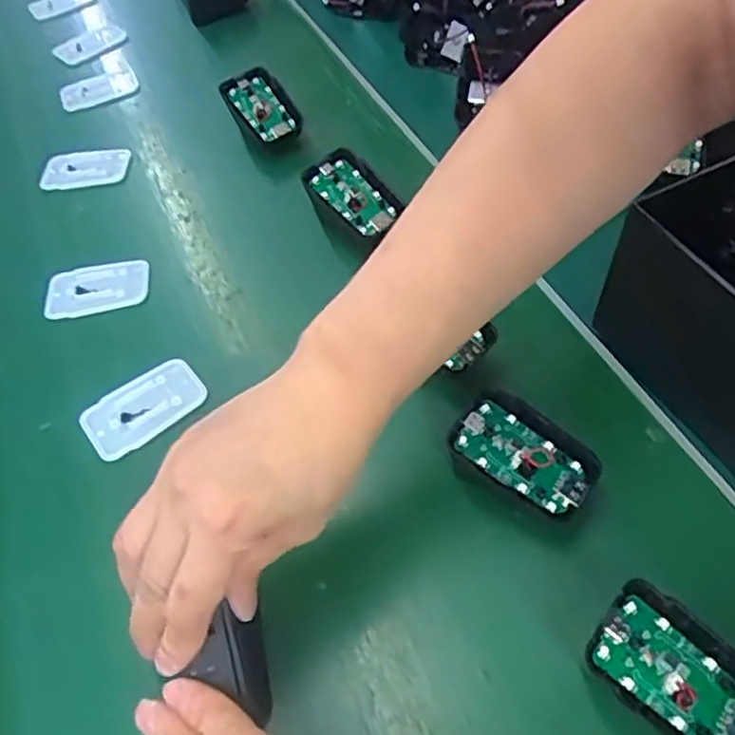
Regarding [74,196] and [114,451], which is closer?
[114,451]

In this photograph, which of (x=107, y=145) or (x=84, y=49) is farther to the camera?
(x=84, y=49)

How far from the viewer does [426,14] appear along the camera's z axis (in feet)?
1.861

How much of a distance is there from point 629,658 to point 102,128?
0.556m

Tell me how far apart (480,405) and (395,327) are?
0.301 ft

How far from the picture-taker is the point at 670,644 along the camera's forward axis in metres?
0.269

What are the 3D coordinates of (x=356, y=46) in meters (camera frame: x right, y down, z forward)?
(-0.010, -0.292, 0.618)

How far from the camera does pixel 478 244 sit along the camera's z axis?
0.880 ft

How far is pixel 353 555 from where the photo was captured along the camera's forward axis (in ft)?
1.272

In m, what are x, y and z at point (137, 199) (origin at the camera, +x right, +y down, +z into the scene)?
(-0.175, -0.128, 0.517)

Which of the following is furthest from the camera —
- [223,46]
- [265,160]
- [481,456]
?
[223,46]

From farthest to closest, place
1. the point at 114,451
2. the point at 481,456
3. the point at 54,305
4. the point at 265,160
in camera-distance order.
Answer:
the point at 265,160 → the point at 54,305 → the point at 114,451 → the point at 481,456

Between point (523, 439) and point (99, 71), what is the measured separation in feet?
1.789

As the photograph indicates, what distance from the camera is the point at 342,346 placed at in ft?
0.880

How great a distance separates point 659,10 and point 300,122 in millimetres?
317

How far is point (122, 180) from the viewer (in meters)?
0.533

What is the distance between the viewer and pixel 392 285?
0.268m

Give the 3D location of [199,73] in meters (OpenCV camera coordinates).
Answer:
(-0.151, -0.266, 0.613)

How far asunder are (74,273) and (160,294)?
0.218 feet

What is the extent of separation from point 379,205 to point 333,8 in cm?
29.5

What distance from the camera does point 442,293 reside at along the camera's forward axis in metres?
0.268

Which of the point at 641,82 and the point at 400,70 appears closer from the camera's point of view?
the point at 641,82

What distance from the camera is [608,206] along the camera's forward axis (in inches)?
11.02
